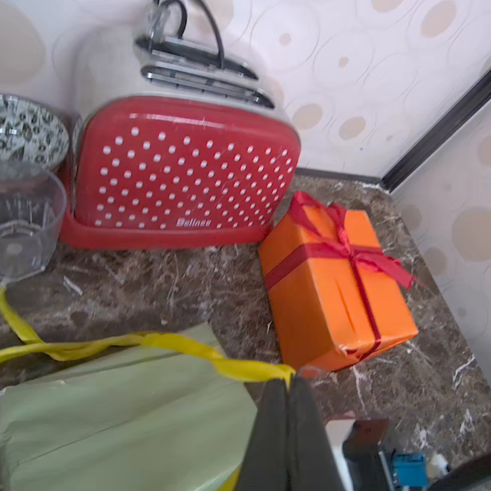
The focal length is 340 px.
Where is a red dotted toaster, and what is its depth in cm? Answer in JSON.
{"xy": [177, 175], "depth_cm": 36.1}
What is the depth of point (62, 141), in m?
0.40
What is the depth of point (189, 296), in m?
0.43
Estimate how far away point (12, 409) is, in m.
0.26
